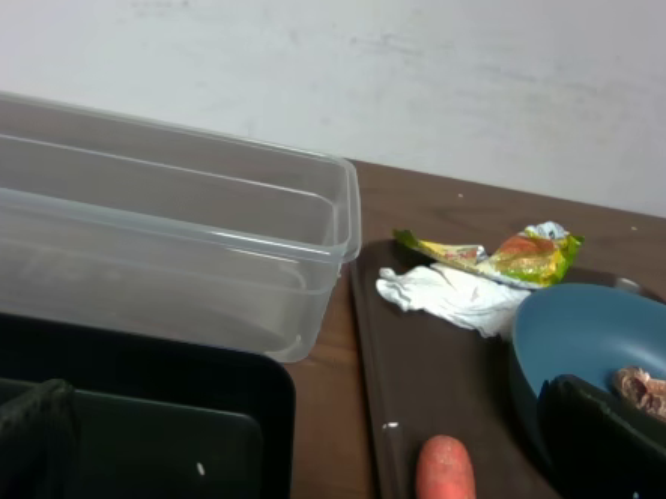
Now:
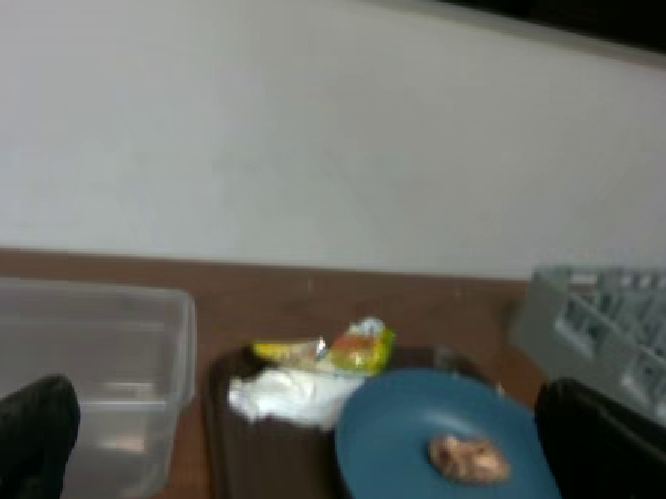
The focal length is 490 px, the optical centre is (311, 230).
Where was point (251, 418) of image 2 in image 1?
[403, 309]
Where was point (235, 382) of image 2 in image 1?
[383, 271]
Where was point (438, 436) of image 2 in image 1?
[630, 365]
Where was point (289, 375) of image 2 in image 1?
[445, 272]
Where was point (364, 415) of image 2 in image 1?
[538, 325]
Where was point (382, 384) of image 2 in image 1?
[563, 294]
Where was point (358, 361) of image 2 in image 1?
[527, 270]
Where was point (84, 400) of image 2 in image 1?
[244, 235]
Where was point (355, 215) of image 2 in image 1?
[523, 122]
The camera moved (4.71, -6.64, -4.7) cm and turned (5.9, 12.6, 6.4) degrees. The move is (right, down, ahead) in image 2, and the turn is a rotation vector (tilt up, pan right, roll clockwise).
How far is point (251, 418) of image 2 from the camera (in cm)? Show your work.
Match in image 1: (403, 309)
Lens distortion: small
With the camera's turn undone = (403, 309) rotated by (-5.9, -12.6, -6.4) degrees = (306, 355)
Disparity in y = 355 - 418 = -63 px
Pixels from centre = 355 - 230 = 125 px
Depth = (focal length × move down - pixels from centre × move ahead) / disparity = (490 × (-6.64) - 125 × (-4.7)) / (-63) = (-3253.6 - (-587.5)) / (-63) = -2666.1 / (-63) = 42.3 cm
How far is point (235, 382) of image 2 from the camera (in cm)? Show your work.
Match in image 1: (383, 271)
Lens distortion: small
With the camera's turn undone = (383, 271) rotated by (-5.9, -12.6, -6.4) degrees = (282, 320)
Disparity in y = 320 - 382 = -62 px
Pixels from centre = 320 - 230 = 90 px
Depth = (focal length × move down - pixels from centre × move ahead) / disparity = (490 × (-6.64) - 90 × (-4.7)) / (-62) = (-3253.6 - (-423)) / (-62) = -2830.6 / (-62) = 45.7 cm
